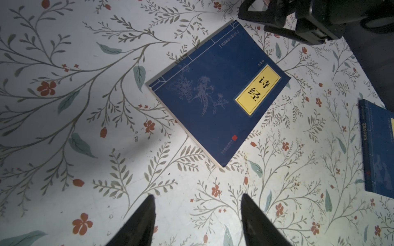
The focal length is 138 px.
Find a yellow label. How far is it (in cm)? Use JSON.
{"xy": [256, 90], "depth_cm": 21.1}
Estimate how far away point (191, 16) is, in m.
0.215
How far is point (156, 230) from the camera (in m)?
0.150
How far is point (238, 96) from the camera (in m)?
0.201
